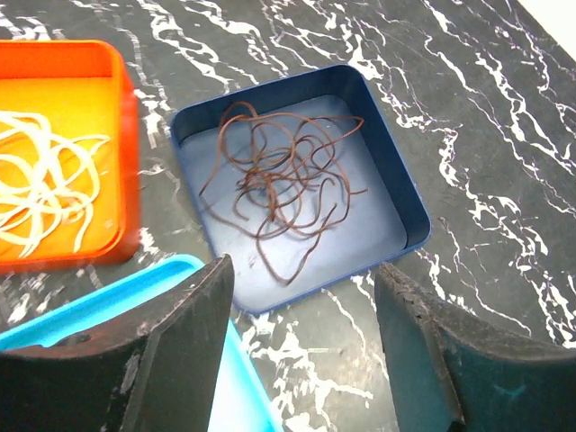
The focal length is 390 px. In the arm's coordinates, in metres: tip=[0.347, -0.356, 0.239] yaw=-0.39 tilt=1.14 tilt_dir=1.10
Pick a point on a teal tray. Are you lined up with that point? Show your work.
Teal tray: at (241, 400)
Where the gripper would land, going straight down: (263, 299)
Error right in the picture ~ -0.016 m
Error up in the picture ~ -0.085 m
Picture right, in the arm's axes = (cos(yaw), sin(yaw)) = (cos(-0.39), sin(-0.39)) = (0.925, -0.380)
Picture up, in the arm's axes = (-sin(yaw), cos(yaw)) = (0.380, 0.925)
Move = error right * picture right + error up * picture up = -0.016 * (0.925, -0.380) + (-0.085) * (0.380, 0.925) = (-0.047, -0.073) m
Goal = tip + move = (0.347, -0.356) + (-0.047, -0.073) = (0.300, -0.429) m
Length of the move = sqrt((-0.047)**2 + (-0.073)**2) = 0.087 m
Lined up (within 0.02 m)? 0.087 >= 0.02, so no
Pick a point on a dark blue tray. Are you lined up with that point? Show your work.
Dark blue tray: at (384, 229)
Where the gripper would land, going straight down: (263, 299)
Error right in the picture ~ 0.118 m
Error up in the picture ~ 0.070 m
Picture right, in the arm's axes = (cos(yaw), sin(yaw)) = (cos(-0.39), sin(-0.39)) = (0.925, -0.380)
Picture up, in the arm's axes = (-sin(yaw), cos(yaw)) = (0.380, 0.925)
Move = error right * picture right + error up * picture up = 0.118 * (0.925, -0.380) + 0.070 * (0.380, 0.925) = (0.136, 0.020) m
Goal = tip + move = (0.347, -0.356) + (0.136, 0.020) = (0.483, -0.336) m
Length of the move = sqrt(0.136**2 + 0.020**2) = 0.137 m
Lined up (within 0.02 m)? 0.137 >= 0.02, so no
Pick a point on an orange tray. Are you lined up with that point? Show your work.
Orange tray: at (60, 80)
Where the gripper would land, going straight down: (263, 299)
Error right in the picture ~ -0.201 m
Error up in the picture ~ 0.202 m
Picture right, in the arm's axes = (cos(yaw), sin(yaw)) = (cos(-0.39), sin(-0.39)) = (0.925, -0.380)
Picture up, in the arm's axes = (-sin(yaw), cos(yaw)) = (0.380, 0.925)
Move = error right * picture right + error up * picture up = -0.201 * (0.925, -0.380) + 0.202 * (0.380, 0.925) = (-0.109, 0.263) m
Goal = tip + move = (0.347, -0.356) + (-0.109, 0.263) = (0.238, -0.093) m
Length of the move = sqrt((-0.109)**2 + 0.263**2) = 0.285 m
Lined up (within 0.02 m)? 0.285 >= 0.02, so no
